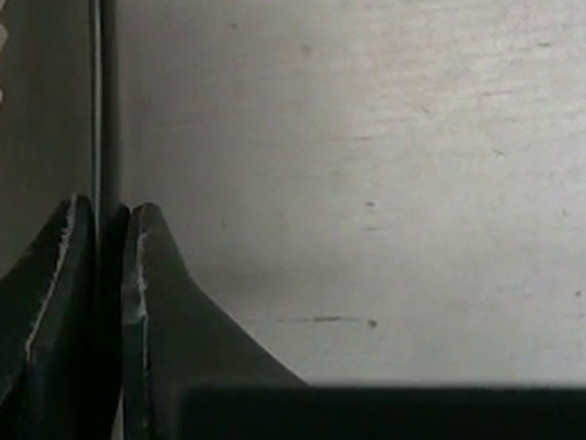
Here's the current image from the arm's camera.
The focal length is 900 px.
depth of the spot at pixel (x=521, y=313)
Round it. 27 cm.
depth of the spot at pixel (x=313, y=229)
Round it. 28 cm.
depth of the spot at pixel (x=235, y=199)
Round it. 28 cm.
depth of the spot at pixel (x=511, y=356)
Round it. 27 cm.
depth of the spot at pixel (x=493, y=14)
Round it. 26 cm.
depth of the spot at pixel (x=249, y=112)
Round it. 28 cm.
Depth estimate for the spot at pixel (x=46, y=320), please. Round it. 9 cm.
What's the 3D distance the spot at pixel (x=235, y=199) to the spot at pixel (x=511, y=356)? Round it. 9 cm.
